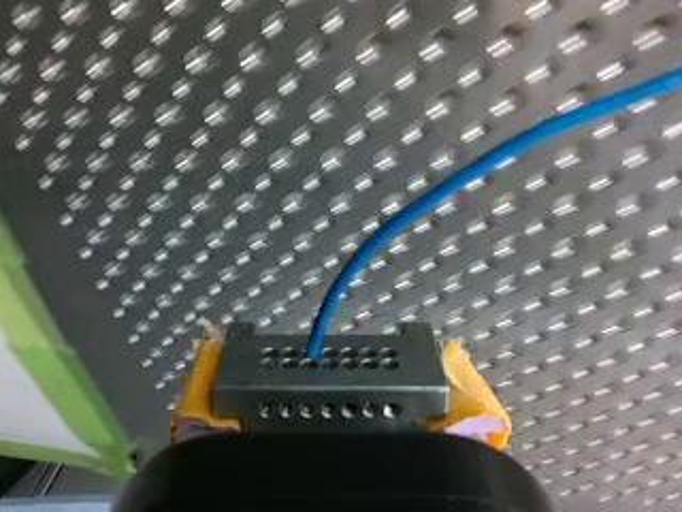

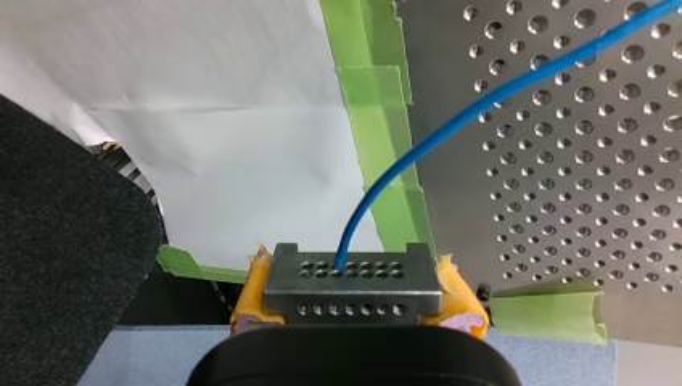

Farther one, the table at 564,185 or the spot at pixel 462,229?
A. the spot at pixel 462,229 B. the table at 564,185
A. the spot at pixel 462,229
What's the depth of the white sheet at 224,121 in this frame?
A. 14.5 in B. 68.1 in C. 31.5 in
A. 14.5 in
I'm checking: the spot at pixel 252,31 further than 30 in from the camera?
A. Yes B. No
B. No
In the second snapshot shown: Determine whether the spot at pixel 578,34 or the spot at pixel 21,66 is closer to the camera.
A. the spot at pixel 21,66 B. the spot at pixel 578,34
B. the spot at pixel 578,34
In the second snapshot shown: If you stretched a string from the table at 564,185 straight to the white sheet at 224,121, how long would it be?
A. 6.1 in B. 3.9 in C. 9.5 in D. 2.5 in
C. 9.5 in
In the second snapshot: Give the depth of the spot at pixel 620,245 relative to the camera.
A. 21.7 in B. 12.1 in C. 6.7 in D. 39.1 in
B. 12.1 in
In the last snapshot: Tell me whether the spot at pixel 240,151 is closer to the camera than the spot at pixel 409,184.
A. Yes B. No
B. No
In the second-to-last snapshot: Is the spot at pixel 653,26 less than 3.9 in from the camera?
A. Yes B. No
B. No
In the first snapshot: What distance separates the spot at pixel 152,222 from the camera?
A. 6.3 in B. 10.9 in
B. 10.9 in
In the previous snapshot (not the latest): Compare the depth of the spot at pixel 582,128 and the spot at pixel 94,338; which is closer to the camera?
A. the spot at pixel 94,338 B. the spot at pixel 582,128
B. the spot at pixel 582,128
